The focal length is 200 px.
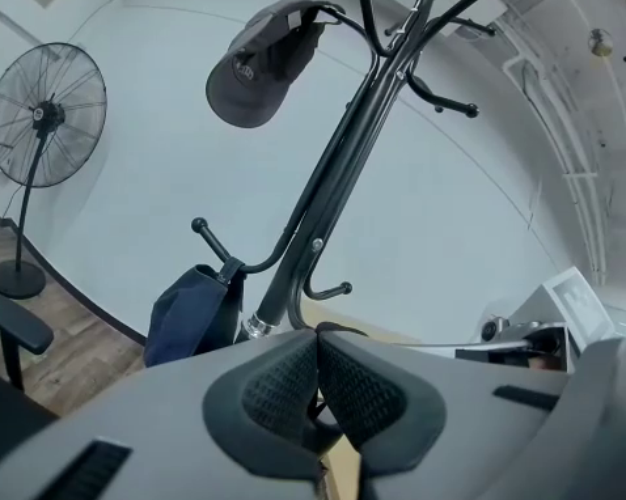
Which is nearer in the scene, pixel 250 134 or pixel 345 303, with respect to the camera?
pixel 250 134

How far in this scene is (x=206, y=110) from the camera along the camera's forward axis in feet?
3.211

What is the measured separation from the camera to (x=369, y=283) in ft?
4.348

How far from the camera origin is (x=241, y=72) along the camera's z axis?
24.7 cm

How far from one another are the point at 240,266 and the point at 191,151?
116.6cm

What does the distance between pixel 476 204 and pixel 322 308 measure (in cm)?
159.3

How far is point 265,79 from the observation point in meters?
0.281

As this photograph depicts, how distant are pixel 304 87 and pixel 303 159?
523mm

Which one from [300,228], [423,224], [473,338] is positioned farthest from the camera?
[473,338]

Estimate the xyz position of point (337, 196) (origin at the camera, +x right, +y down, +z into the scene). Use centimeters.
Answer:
(2.7, -6.0, 21.6)

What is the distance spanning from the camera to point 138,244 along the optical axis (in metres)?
0.998

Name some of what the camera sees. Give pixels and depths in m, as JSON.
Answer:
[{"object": "dark cap", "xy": [266, 60], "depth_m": 0.267}, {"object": "black coat rack", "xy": [345, 149], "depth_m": 0.215}]

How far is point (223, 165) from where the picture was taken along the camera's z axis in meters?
1.048

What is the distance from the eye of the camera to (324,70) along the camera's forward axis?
1.065m

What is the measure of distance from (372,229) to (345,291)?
1025mm

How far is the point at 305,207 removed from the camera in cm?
22.5

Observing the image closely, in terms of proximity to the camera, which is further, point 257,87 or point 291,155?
point 291,155

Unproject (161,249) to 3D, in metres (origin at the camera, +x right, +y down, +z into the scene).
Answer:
(-0.909, 0.009, 1.034)
